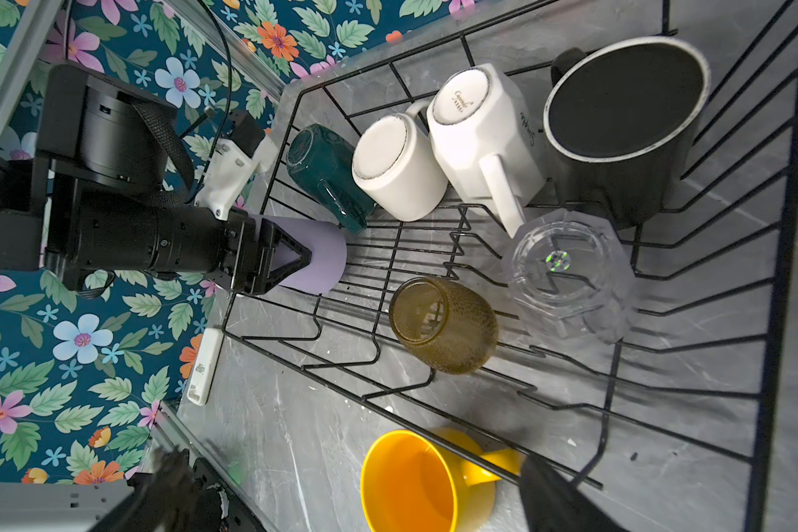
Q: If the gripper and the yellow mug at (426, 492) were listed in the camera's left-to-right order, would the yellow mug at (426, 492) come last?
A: yes
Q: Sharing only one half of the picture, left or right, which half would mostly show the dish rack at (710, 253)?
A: right
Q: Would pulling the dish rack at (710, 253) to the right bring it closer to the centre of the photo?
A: no
